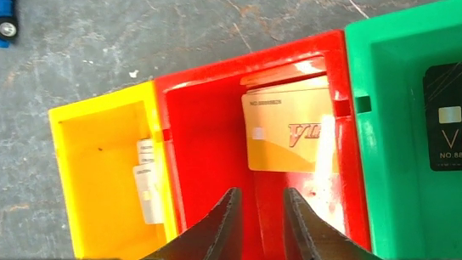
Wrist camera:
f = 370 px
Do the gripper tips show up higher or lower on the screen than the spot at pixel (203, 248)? higher
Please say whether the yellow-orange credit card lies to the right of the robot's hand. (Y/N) Y
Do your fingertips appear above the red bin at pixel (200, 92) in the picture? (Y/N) N
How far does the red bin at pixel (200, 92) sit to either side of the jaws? left: 3.9 cm
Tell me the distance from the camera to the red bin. roughly 22.4 cm
